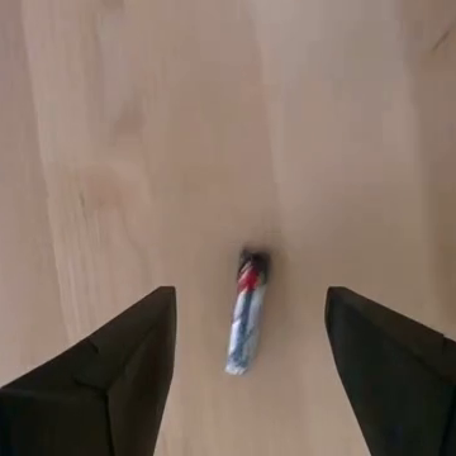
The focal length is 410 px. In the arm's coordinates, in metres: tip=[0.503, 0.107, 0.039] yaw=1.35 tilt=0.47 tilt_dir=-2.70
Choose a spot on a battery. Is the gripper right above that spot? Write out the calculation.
Battery: at (255, 260)
Going straight down, the gripper lands at: (282, 289)
Gap right in the picture ~ -0.008 m
Gap up in the picture ~ 0.010 m
Picture right, in the arm's axes = (cos(yaw), sin(yaw)) = (cos(1.35), sin(1.35)) = (0.219, 0.976)
Picture up, in the arm's axes = (-sin(yaw), cos(yaw)) = (-0.976, 0.219)
Move = gap right * picture right + gap up * picture up = -0.008 * (0.219, 0.976) + 0.010 * (-0.976, 0.219) = (-0.012, -0.006) m
Target = tip + move = (0.503, 0.107) + (-0.012, -0.006) = (0.491, 0.101) m
Distance to move = sqrt((-0.012)**2 + (-0.006)**2) = 0.013 m
Lined up (within 0.02 m)? 0.013 < 0.02, so yes
